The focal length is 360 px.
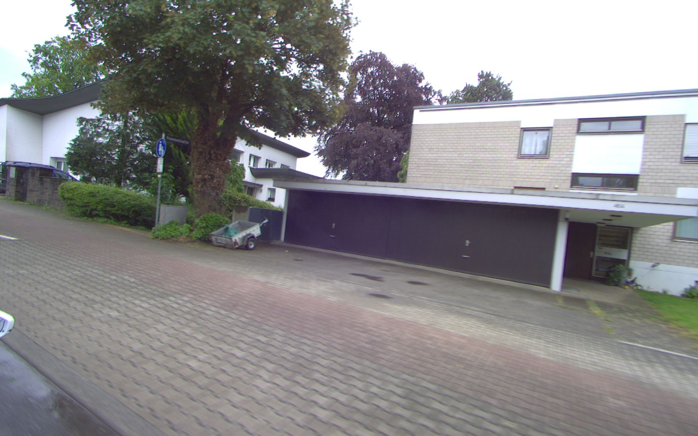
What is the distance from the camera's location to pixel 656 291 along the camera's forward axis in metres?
13.3

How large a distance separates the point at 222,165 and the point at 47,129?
21992mm

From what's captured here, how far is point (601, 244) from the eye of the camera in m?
16.1

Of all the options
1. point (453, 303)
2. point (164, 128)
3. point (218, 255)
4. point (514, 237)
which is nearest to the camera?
point (453, 303)

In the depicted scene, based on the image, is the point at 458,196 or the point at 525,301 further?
the point at 458,196

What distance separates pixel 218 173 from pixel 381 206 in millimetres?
5833

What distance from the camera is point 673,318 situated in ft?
26.4

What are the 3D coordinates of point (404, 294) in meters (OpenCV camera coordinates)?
(1.08, 1.28, 7.13)

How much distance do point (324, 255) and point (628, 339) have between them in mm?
8567

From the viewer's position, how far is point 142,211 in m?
14.6

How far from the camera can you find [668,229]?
13191 mm

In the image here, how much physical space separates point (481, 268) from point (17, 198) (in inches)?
841

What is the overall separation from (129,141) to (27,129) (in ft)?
51.3

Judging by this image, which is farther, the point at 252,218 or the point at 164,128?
the point at 164,128

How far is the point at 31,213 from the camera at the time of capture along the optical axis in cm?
1313

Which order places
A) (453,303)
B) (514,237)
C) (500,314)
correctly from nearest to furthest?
1. (500,314)
2. (453,303)
3. (514,237)

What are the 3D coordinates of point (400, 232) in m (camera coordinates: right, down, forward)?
(1.77, 0.15, 12.66)

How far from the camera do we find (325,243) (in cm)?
1421

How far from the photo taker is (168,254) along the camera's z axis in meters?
8.57

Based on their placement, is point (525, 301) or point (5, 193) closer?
point (525, 301)

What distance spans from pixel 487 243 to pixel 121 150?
601 inches

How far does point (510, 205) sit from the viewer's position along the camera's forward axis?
10833mm

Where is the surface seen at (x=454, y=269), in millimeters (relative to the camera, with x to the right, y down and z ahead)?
(3355, 1302, 11589)
